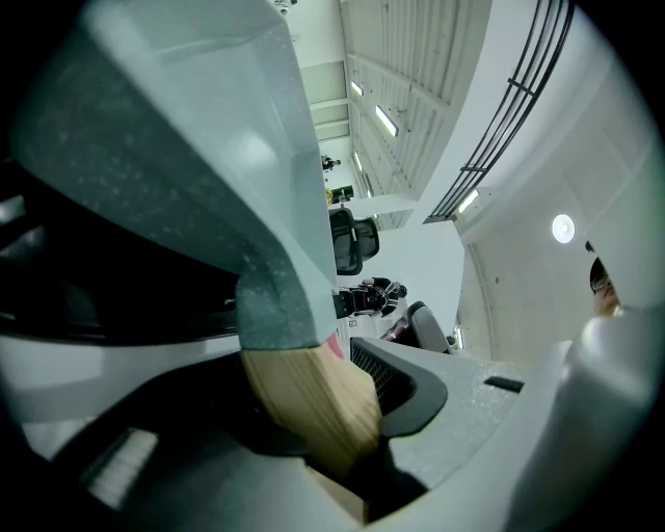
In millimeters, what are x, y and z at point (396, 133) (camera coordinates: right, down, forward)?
(1119, -2291, 2154)

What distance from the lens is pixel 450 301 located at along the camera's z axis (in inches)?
103.05

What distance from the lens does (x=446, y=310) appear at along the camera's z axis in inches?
102.13

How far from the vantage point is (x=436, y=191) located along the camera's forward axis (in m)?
2.109

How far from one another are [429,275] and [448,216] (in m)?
1.690

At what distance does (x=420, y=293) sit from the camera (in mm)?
2736

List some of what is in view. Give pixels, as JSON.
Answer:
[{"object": "wooden handle", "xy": [312, 405]}]

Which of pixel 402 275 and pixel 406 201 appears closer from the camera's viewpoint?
pixel 406 201

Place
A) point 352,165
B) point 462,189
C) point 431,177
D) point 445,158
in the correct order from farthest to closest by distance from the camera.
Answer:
1. point 352,165
2. point 462,189
3. point 431,177
4. point 445,158

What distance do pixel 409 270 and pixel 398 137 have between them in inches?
105.13

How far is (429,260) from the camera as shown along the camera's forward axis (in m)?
2.863

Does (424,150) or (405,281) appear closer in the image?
(424,150)

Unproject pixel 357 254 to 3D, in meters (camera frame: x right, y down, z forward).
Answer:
(0.170, -0.070, 1.026)

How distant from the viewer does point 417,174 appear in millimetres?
2375

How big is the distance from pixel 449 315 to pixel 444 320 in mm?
153

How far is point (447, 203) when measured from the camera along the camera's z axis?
2.698 meters

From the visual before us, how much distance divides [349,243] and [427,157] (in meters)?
2.251

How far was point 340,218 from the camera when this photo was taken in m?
1.073
